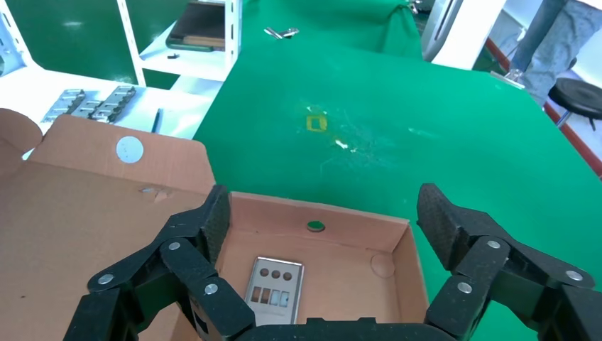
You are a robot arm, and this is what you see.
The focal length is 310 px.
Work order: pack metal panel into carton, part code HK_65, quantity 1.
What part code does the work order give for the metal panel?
HK_65
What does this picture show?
A black two-fingered gripper is over an open cardboard box holding a silver metal plate, with a green work surface behind it.
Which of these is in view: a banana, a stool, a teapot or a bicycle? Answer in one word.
stool
Tell me which of the table cover seen at column 398, row 135 and point column 52, row 280 is more distant from the lens. Tell me briefly.
The table cover seen at column 398, row 135.
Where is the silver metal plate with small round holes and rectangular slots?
inside the cardboard box
Does point column 210, row 56 appear deeper in the image than point column 384, row 192? Write 1 for yes and 0 for no.
1
What depth does the camera see point column 564, row 316 at? Tell me briefly.
It's about 8.5 centimeters away.
